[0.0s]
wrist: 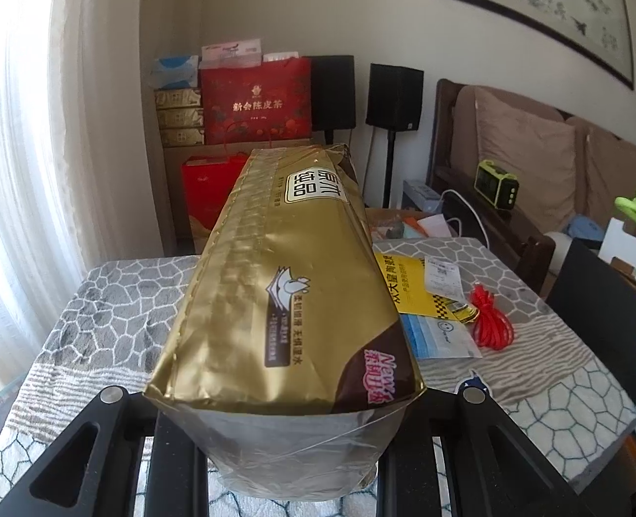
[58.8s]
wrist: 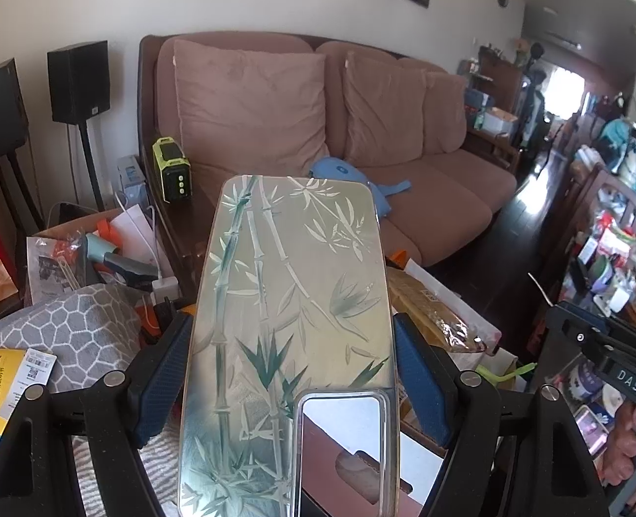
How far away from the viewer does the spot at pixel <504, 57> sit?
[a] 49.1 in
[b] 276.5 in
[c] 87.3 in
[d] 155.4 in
c

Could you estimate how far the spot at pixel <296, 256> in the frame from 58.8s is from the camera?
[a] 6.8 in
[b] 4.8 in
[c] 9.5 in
b

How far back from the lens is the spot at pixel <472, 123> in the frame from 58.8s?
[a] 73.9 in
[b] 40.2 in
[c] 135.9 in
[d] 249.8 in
a

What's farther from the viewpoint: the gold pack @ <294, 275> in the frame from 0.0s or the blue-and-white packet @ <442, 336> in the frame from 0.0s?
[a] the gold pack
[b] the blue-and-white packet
b

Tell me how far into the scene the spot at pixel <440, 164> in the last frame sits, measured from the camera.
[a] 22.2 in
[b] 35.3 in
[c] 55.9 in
c

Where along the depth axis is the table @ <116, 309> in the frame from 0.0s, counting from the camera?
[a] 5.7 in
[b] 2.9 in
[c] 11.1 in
c

